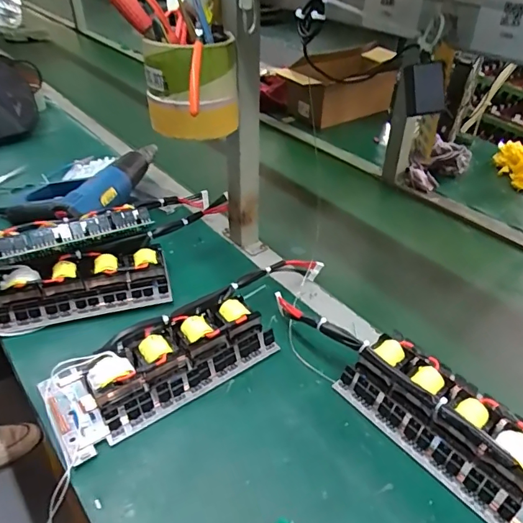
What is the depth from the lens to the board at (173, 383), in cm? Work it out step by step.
Edges: (52, 427), (258, 312)
True span across the line of sight ≈ 31.4 cm
Span in the image = √((258 − 52)² + (427 − 312)²) = 236 px
Focal length ≈ 450 px
Depth = focal length × true span ÷ span in the image = 450 × 31.4 ÷ 236 = 59.9 cm
